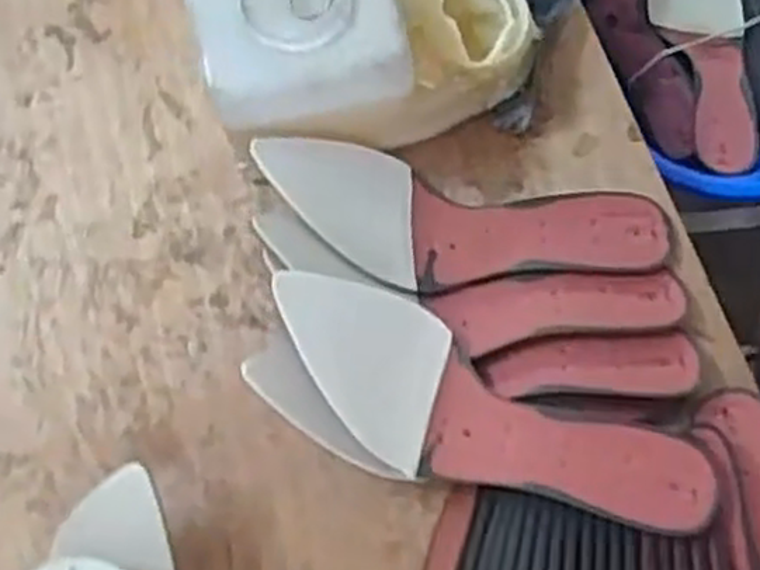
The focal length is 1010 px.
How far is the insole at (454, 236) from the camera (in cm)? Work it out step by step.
Edge pixels: (260, 174), (673, 247)
True size ≈ 25.4 cm
Apparent size = sqrt((673 - 260)^2 + (247 - 174)^2) = 419 px
Depth = focal length * true size / apparent size = 1010 * 25.4 / 419 = 61.2 cm
